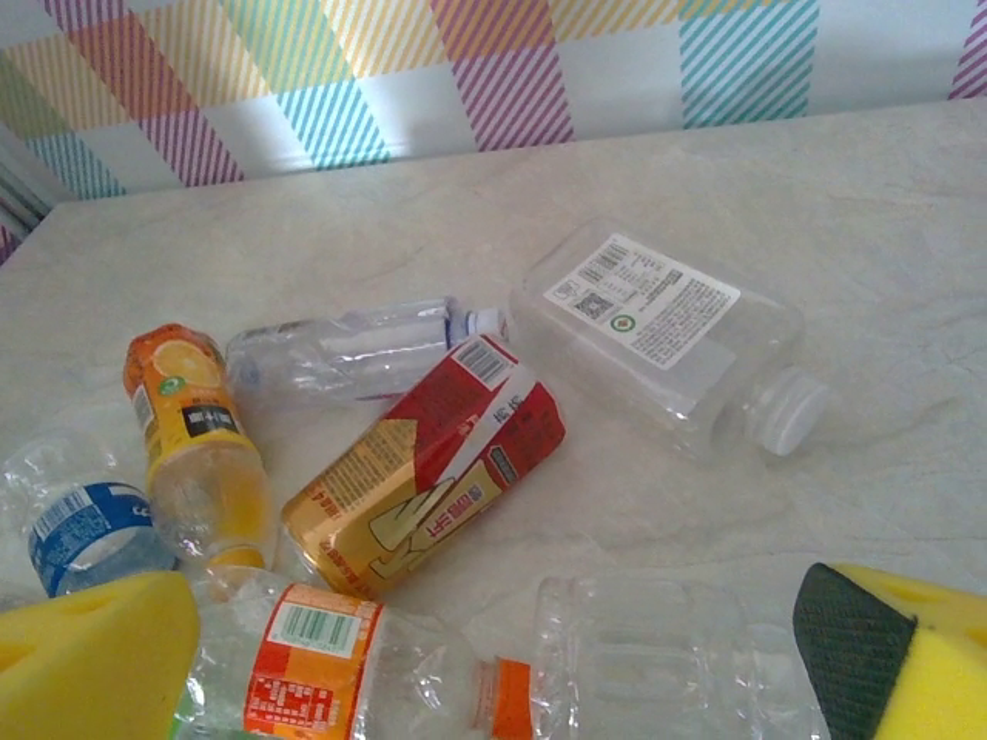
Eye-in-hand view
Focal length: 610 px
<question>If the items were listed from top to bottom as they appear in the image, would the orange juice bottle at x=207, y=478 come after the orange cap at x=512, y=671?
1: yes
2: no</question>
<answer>2</answer>
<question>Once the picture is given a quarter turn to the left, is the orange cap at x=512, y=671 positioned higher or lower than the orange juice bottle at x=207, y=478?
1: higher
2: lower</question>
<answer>1</answer>
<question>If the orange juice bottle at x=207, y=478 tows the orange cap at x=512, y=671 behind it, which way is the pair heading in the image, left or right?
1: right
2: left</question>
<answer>2</answer>
